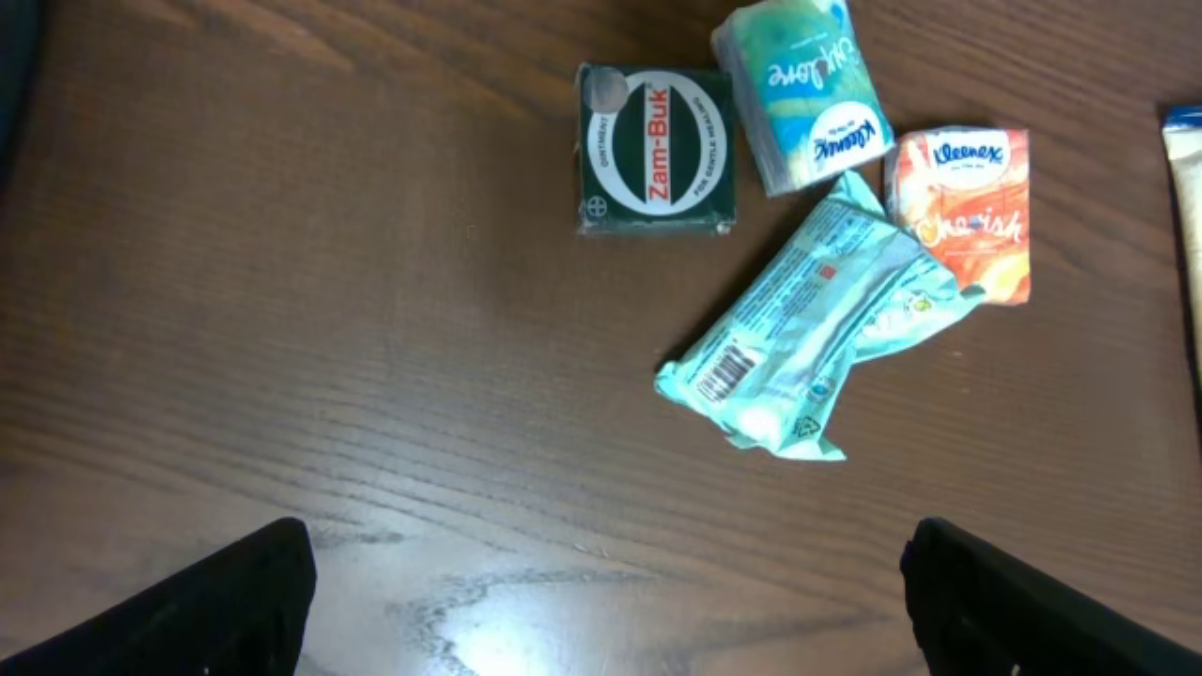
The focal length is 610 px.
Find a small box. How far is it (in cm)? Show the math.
Position in the image: (658, 111)
Endpoints: (656, 68), (656, 233)
Apparent size = 233 − 68 = 165 px
Physical size ≈ 6.4 cm
Distance from the camera = focal length × physical size ÷ apparent size = 610 × 6.4 ÷ 165 = 23.7 cm
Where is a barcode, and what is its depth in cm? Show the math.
Position in the image: (737, 365)
Endpoints: (704, 397), (743, 354)
Apparent size = √((743 − 704)² + (397 − 354)²) = 58 px
Physical size ≈ 2.3 cm
Distance from the camera = focal length × physical size ÷ apparent size = 610 × 2.3 ÷ 58 = 24.2 cm
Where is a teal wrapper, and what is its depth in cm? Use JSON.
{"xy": [853, 297], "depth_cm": 24.1}
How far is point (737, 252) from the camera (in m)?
0.270
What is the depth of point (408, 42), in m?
0.248
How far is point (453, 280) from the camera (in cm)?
25.3
